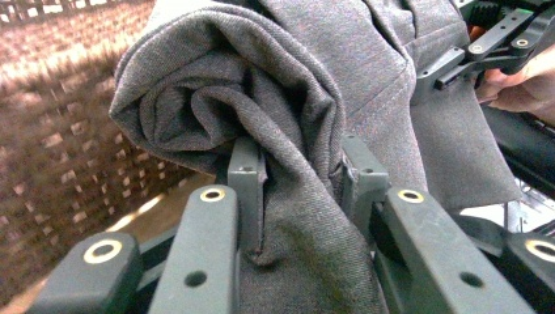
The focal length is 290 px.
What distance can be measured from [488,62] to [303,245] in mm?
184

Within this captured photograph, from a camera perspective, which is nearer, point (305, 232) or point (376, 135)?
point (305, 232)

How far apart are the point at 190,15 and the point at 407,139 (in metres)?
0.108

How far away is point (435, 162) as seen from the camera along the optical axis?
0.203 m

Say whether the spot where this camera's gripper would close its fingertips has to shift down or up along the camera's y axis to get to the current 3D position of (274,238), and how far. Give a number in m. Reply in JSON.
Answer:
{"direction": "down", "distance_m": 0.022}

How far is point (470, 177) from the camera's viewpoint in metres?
0.200

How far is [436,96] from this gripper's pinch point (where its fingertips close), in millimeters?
137

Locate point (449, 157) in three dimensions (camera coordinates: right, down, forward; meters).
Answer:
(0.122, 0.000, 0.200)

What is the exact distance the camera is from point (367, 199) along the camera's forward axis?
0.264ft

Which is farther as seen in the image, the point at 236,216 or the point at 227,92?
the point at 227,92

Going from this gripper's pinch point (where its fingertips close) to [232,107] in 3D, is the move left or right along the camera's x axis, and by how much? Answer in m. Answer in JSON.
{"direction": "left", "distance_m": 0.025}

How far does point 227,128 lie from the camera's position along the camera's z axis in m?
0.097

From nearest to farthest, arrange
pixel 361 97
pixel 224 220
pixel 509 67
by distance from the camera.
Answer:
pixel 224 220
pixel 361 97
pixel 509 67

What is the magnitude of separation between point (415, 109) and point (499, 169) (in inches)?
2.91

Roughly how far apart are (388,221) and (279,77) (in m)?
0.051

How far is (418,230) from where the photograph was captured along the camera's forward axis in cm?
6.0

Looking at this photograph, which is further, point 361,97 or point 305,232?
point 361,97

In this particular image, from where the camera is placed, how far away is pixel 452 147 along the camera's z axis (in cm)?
19.9

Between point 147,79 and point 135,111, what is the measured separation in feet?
0.043

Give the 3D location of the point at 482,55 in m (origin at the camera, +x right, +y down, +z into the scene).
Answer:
(0.129, -0.064, 0.177)

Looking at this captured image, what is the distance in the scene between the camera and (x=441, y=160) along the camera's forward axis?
20.2 cm

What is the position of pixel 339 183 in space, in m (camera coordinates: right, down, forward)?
(0.019, 0.008, 0.089)

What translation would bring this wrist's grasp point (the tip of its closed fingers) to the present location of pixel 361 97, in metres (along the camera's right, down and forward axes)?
(0.024, -0.026, 0.003)

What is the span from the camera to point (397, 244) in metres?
0.066

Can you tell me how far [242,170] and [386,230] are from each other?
0.042m

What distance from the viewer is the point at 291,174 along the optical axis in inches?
3.28

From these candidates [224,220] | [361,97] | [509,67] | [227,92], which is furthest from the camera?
[509,67]
